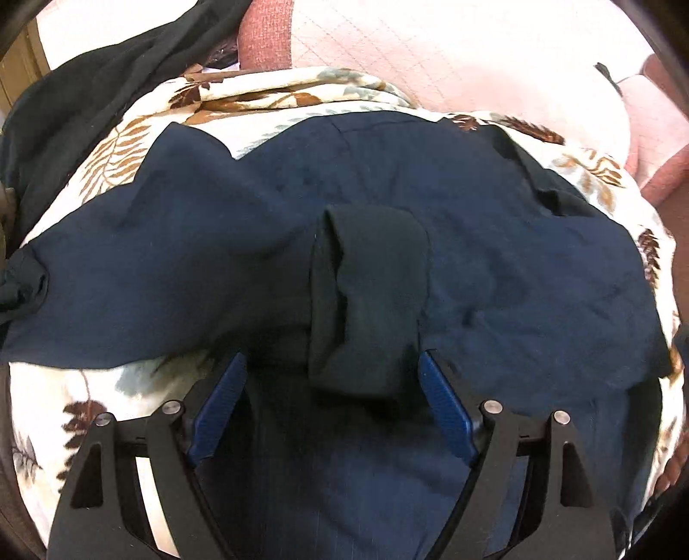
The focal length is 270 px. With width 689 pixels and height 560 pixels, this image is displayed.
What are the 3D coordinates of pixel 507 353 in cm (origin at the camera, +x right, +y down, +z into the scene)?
(10.3, 4.2, 12.8)

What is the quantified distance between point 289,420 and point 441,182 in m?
0.18

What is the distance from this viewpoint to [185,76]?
0.714ft

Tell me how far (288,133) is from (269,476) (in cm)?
21.4

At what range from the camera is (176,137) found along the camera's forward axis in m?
0.13

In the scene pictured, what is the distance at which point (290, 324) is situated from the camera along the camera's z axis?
121mm

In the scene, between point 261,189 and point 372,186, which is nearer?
point 261,189

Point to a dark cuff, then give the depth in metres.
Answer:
(370, 297), 0.120 metres

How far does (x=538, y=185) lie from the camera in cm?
19.7

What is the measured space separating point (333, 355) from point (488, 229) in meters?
0.14

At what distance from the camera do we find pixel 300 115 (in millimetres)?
235

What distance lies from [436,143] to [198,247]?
19.6cm

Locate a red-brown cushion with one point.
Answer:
[262,38]

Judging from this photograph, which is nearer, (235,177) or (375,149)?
(235,177)

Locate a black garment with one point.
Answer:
(99, 82)

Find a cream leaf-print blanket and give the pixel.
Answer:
[116, 159]

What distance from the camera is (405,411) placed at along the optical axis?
110mm

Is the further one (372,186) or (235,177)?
(372,186)

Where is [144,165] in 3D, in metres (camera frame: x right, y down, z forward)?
(-0.134, -0.083, 0.140)

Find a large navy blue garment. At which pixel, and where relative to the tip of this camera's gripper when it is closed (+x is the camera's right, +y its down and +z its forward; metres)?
(495, 241), offset (0.114, -0.064, 0.029)

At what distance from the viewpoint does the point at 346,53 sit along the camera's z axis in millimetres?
240

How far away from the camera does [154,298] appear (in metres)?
0.12
